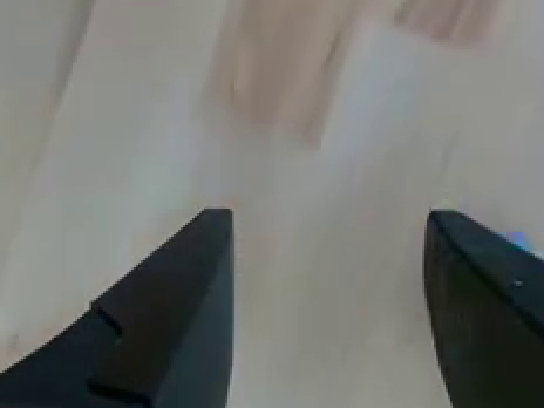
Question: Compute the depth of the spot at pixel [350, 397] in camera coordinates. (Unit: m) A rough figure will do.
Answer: approximately 0.25 metres

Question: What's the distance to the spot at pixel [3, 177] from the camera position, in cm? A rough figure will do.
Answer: approximately 26 centimetres

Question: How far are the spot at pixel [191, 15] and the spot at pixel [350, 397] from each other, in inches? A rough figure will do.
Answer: approximately 5 inches

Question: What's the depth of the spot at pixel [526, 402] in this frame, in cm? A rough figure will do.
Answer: approximately 8 centimetres

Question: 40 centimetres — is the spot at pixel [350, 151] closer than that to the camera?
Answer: yes

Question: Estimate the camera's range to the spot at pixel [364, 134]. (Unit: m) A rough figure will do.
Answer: approximately 0.25 metres

